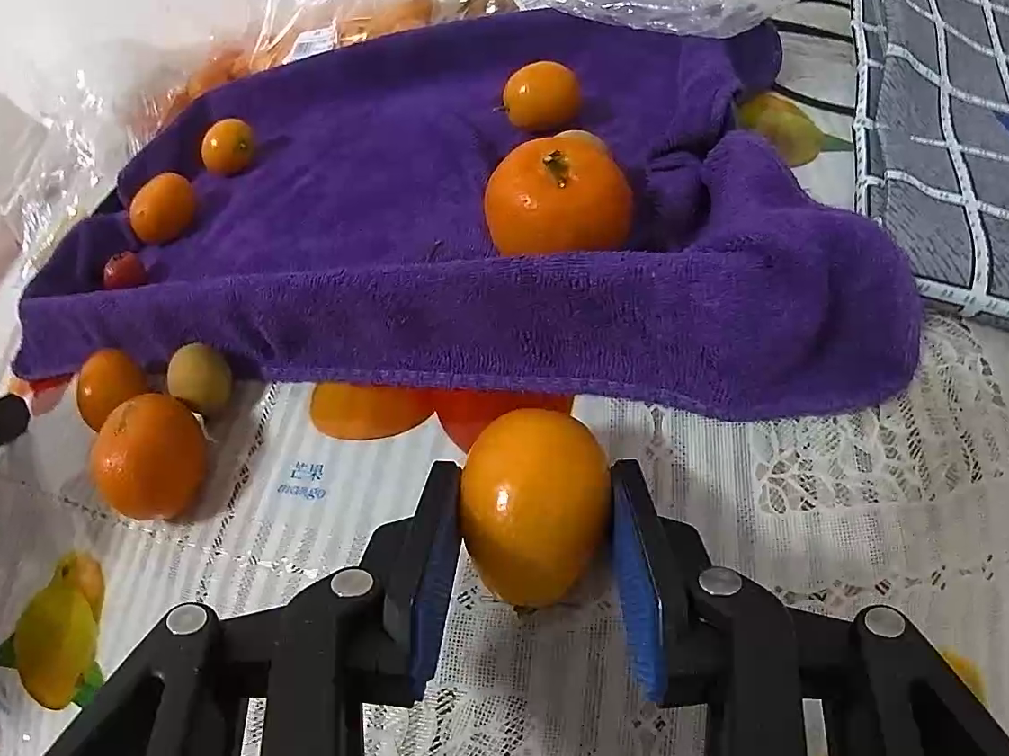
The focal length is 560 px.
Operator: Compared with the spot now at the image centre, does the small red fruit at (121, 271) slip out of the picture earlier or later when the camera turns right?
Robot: earlier
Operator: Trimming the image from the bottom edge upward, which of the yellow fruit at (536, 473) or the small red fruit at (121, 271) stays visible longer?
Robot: the small red fruit
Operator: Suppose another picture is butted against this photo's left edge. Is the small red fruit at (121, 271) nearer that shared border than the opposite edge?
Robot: yes
